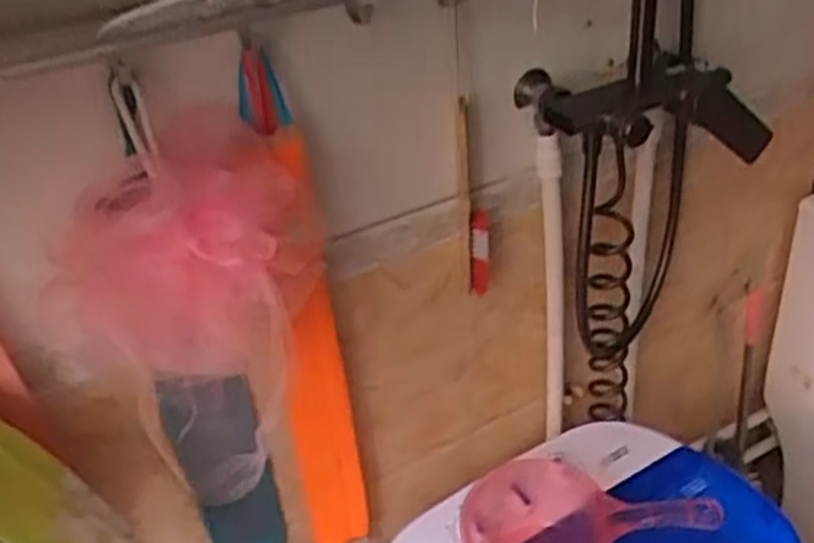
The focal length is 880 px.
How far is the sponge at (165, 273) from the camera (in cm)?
67.3
